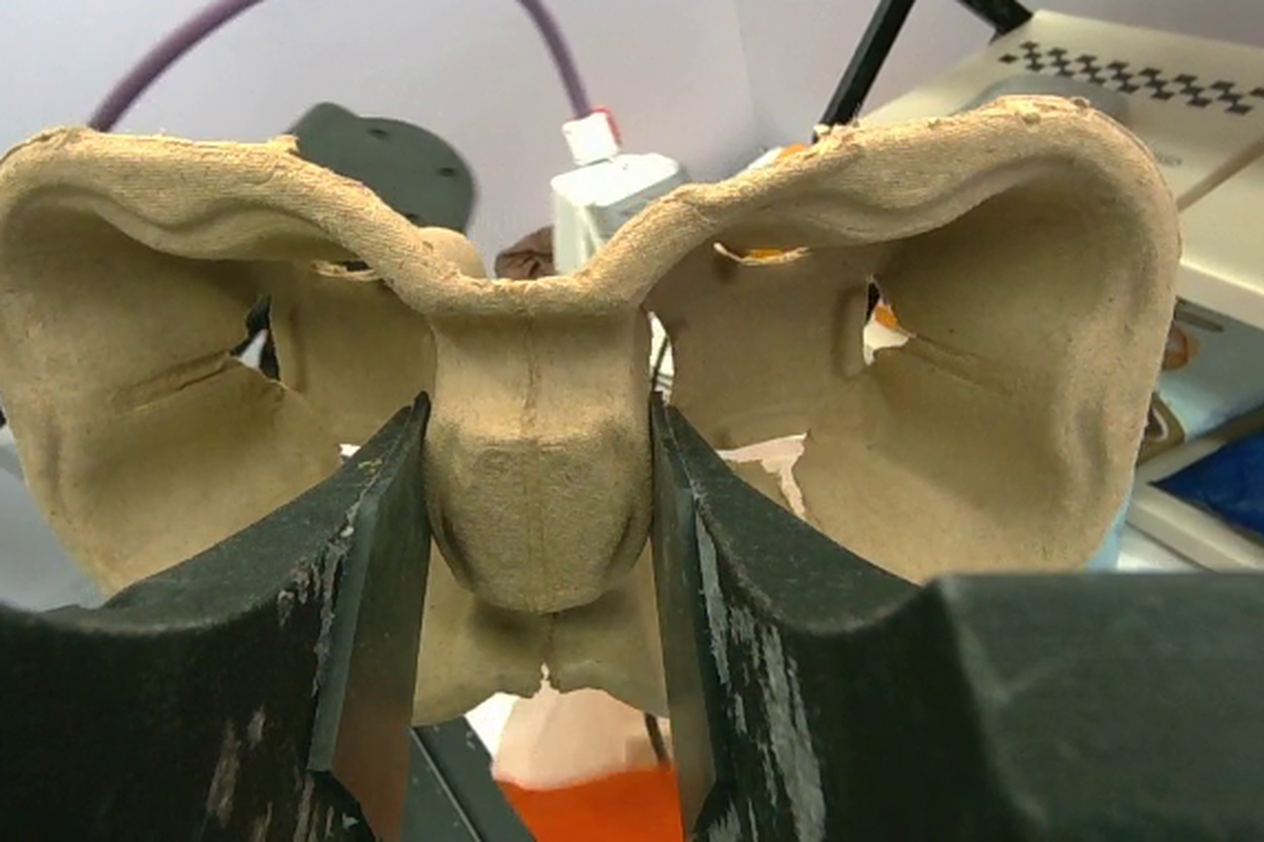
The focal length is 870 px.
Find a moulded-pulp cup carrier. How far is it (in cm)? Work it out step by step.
Location: (971, 334)
Edges: (13, 434), (1150, 396)
Apparent size = √((1150 - 13)² + (434 - 396)²) = 1138 px
Actual size ≈ 19.9 cm
Depth = focal length × actual size / apparent size = 870 × 19.9 / 1138 = 15.2 cm
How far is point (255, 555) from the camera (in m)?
0.09
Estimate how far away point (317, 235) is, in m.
0.14
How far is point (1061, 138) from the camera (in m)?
0.12
